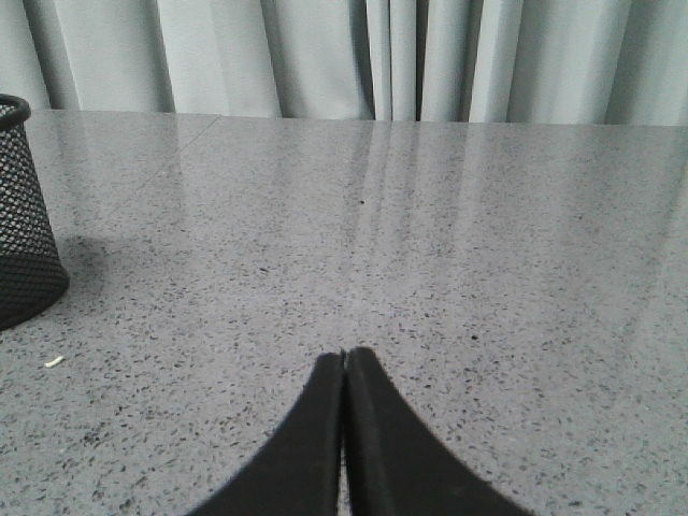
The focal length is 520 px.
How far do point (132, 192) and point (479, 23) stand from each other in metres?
0.422

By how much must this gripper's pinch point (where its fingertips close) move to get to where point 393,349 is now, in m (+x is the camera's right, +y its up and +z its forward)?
(0.021, -0.017, 0.129)

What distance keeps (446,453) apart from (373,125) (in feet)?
1.796

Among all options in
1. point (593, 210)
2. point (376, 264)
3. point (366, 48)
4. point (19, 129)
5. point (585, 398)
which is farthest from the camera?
point (366, 48)

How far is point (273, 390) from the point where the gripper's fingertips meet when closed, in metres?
0.113

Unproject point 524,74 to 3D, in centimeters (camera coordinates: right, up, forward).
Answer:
(20.6, 20.1, 61.9)

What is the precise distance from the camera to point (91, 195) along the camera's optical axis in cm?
40.8

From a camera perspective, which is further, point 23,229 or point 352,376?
point 23,229

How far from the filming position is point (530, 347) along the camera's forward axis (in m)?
0.249

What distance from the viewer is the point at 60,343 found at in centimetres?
24.9

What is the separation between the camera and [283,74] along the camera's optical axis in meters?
0.638

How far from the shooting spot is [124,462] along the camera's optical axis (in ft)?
0.623

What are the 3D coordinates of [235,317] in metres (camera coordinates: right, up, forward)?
(-0.057, -0.036, 0.268)

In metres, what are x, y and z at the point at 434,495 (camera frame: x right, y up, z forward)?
(0.010, -0.030, 0.063)

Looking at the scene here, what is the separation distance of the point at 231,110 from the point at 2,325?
0.419 m

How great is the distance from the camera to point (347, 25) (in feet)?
1.989

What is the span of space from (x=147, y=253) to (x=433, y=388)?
19.8cm

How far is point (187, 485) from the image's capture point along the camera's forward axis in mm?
182

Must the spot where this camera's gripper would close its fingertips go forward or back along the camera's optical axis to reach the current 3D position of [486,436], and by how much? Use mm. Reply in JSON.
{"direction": "forward", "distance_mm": 84}

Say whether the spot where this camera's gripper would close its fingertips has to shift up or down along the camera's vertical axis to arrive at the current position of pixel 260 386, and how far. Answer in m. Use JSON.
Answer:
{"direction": "down", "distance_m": 0.028}

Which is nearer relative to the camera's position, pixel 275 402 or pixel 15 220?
pixel 275 402

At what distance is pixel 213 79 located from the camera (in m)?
0.609

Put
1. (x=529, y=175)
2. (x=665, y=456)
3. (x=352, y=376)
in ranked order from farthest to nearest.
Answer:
(x=529, y=175) → (x=665, y=456) → (x=352, y=376)

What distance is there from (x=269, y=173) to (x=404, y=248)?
0.567ft

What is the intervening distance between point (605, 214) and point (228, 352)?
0.289m

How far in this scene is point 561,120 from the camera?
24.78 inches

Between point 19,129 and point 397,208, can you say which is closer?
point 19,129
